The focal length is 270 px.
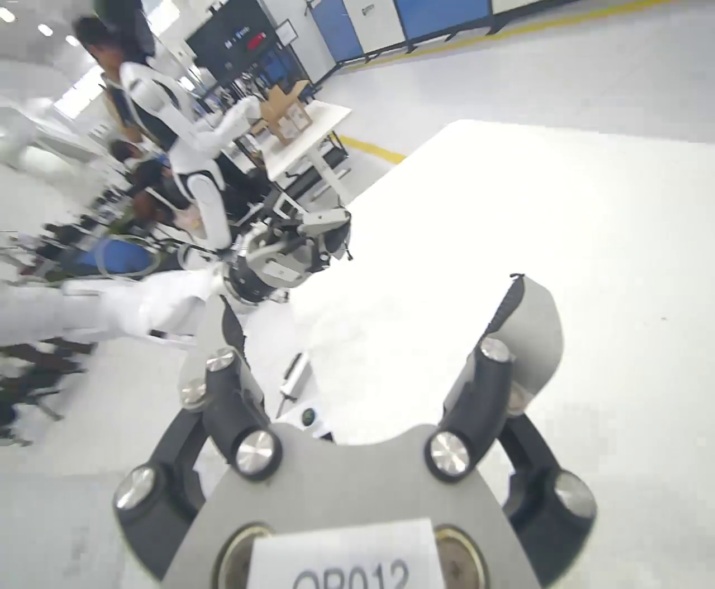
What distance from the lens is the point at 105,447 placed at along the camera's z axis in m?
1.929

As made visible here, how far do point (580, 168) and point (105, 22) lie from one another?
6.313 feet

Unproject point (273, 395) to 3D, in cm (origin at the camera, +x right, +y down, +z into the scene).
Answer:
(-47.9, 62.8, 135.9)

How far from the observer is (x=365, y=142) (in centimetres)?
244.8

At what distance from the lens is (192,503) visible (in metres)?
0.064

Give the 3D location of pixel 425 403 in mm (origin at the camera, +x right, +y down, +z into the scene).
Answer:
(76, 145, 297)

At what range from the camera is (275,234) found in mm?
255

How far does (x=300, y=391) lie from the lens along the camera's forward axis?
1.164 metres

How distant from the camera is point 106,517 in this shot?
268mm

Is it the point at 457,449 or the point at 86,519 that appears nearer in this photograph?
the point at 457,449

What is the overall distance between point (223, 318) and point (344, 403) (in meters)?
0.290

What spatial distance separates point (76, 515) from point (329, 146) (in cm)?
280.7

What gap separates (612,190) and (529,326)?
0.390 meters

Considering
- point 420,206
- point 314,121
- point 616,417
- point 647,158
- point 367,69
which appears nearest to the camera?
point 616,417

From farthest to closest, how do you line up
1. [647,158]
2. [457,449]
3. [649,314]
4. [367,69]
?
[367,69] → [647,158] → [649,314] → [457,449]

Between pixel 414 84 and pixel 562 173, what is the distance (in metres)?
2.843

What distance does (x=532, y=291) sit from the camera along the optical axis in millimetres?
91

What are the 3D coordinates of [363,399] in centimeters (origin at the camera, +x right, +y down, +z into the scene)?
(0.4, 15.9, 33.6)

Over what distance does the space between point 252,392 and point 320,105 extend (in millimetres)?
2040

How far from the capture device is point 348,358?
0.385 metres

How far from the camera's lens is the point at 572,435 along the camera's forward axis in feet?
0.734

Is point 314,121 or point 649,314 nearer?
point 649,314

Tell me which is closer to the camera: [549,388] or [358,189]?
[549,388]
